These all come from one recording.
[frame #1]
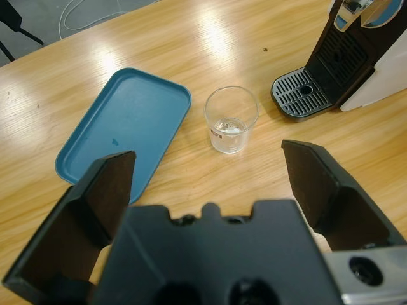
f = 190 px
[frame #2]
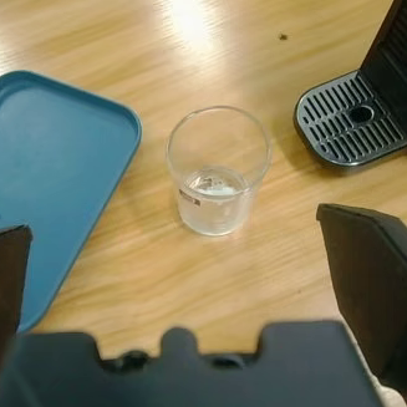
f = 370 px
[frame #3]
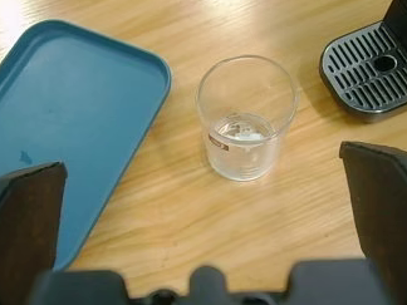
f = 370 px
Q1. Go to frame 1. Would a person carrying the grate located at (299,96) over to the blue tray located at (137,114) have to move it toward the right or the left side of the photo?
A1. left

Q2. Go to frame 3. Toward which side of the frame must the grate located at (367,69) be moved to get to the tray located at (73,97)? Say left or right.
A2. left

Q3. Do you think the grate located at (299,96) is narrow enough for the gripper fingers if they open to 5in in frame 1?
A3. yes

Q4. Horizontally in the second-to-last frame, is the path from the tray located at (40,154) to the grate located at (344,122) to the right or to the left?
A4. right

